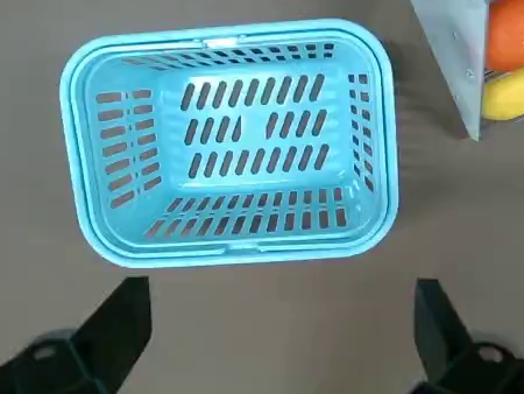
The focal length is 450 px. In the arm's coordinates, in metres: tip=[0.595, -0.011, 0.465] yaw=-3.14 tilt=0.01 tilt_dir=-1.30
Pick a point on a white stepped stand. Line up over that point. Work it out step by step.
White stepped stand: pixel (440, 15)
Where the gripper would land: (310, 137)
Gap right in the picture ≈ 0.147 m
Gap up in the picture ≈ 0.147 m
Picture right, in the arm's axes = (cos(yaw), sin(yaw)) = (cos(-3.14), sin(-3.14)) = (-1.000, -0.002)
Picture up, in the arm's axes = (-sin(yaw), cos(yaw)) = (0.002, -1.000)
Move = gap right × picture right + gap up × picture up = 0.147 × (-1.000, -0.002) + 0.147 × (0.002, -1.000) = (-0.147, -0.147) m
New position = tip + move = (0.595, -0.011) + (-0.147, -0.147) = (0.448, -0.158) m
Length of the move = √((-0.147)² + (-0.147)²) = 0.208 m
Already lined up (within 0.02 m)? 0.208 ≥ 0.02, so no
